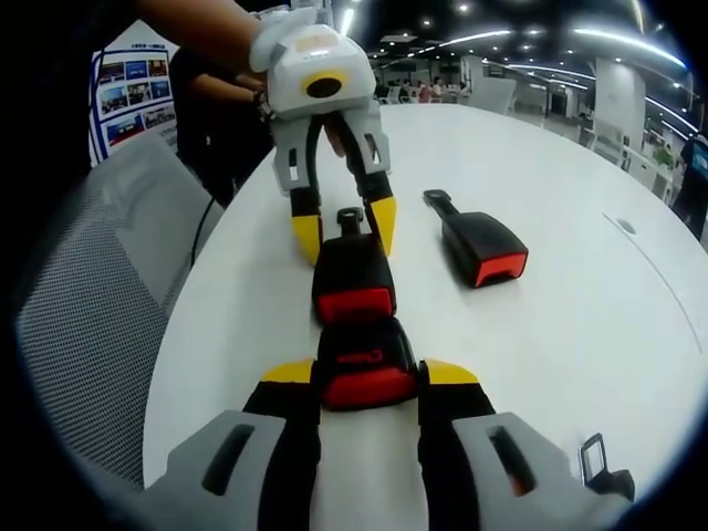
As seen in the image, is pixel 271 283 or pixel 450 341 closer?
pixel 450 341

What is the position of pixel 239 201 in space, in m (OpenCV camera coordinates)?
(-0.205, -0.102, 0.348)

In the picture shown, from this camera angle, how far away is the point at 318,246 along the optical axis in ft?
0.600

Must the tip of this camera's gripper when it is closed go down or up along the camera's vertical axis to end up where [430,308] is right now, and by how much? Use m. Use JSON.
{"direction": "up", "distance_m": 0.031}

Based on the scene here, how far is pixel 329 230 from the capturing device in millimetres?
239

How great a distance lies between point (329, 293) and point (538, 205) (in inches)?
11.53

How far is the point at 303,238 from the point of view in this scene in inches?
7.14

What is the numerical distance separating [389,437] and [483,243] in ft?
0.461

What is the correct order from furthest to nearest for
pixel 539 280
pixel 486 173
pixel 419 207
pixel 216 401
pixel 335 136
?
pixel 486 173 → pixel 419 207 → pixel 335 136 → pixel 539 280 → pixel 216 401

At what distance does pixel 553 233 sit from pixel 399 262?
18.6cm

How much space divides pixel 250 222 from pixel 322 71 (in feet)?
0.731

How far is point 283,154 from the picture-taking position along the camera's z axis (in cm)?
16.2

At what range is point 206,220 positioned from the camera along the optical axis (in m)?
0.302

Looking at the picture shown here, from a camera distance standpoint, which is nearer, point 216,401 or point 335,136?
point 216,401

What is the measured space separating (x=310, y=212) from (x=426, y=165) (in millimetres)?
271

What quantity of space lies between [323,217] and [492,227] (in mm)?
179

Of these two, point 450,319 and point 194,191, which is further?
point 194,191

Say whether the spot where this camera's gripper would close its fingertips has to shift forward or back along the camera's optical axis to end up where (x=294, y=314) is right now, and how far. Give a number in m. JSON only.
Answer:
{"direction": "forward", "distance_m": 0.036}

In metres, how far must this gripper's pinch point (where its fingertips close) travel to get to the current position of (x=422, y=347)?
0.035

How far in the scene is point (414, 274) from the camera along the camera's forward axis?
178 mm

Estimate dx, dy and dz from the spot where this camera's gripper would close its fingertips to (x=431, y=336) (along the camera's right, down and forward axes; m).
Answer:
(0.040, -0.016, 0.010)

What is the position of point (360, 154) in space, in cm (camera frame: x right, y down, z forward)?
(-0.1, -8.3, 16.7)

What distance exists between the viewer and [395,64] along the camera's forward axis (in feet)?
13.785

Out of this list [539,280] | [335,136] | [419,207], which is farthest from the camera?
[419,207]

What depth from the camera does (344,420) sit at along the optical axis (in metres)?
0.102

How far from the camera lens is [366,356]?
0.353 feet

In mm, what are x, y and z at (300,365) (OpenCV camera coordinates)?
(-28, 47, 98)
